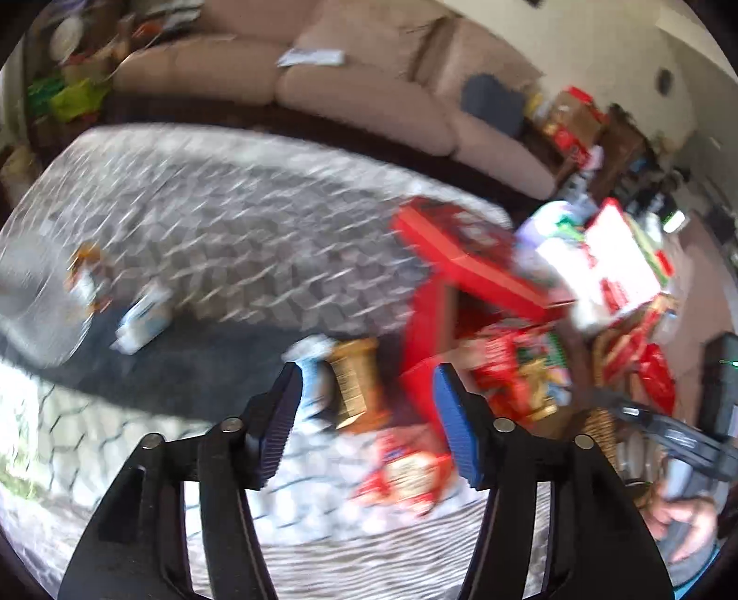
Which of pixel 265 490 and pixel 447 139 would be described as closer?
pixel 265 490

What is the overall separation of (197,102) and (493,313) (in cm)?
97.6

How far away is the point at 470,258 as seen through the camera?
0.255 metres

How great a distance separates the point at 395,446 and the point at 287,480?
9.7cm

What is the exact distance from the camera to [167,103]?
586mm

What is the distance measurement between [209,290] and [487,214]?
1.710ft

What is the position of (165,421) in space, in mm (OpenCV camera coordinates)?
(-155, 93, 166)

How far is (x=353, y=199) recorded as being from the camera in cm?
38.6

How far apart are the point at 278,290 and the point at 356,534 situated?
0.231 metres

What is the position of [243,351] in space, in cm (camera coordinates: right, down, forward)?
(-10.6, 4.3, 22.4)

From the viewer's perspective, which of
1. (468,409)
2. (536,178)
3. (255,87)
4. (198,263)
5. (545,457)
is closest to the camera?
(545,457)

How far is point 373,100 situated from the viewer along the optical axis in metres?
0.757

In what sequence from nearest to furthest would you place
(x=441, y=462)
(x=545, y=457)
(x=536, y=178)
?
(x=545, y=457)
(x=441, y=462)
(x=536, y=178)

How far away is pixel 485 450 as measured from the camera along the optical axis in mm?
67

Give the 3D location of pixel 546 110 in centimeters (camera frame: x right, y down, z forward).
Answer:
(121.3, -128.9, 136.9)

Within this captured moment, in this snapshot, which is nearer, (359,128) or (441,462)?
(441,462)

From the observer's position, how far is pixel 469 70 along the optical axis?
987 millimetres

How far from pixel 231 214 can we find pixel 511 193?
1218 millimetres

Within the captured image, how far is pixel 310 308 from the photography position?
273 mm

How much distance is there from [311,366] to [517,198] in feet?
4.284

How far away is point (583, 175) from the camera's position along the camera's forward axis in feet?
4.812

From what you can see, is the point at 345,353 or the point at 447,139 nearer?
the point at 345,353

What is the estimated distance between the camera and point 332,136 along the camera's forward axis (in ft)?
2.731
